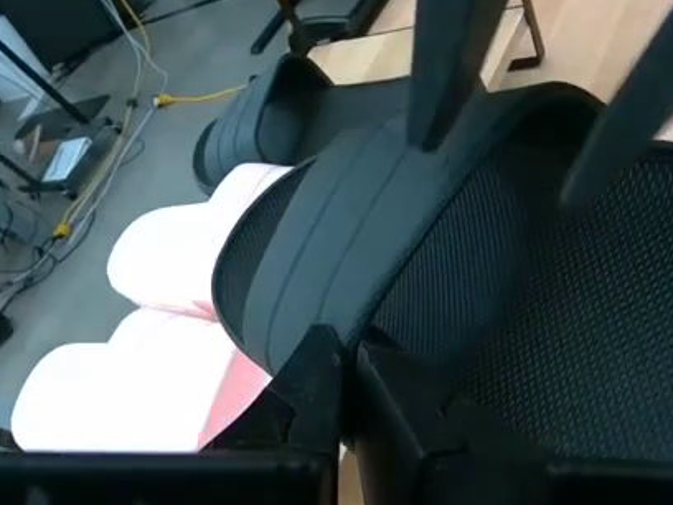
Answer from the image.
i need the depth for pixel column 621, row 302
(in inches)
5.1 in
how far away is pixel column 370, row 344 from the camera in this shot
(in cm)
9.4 cm
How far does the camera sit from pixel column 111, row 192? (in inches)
114.6 in
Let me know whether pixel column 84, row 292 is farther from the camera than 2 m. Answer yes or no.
yes
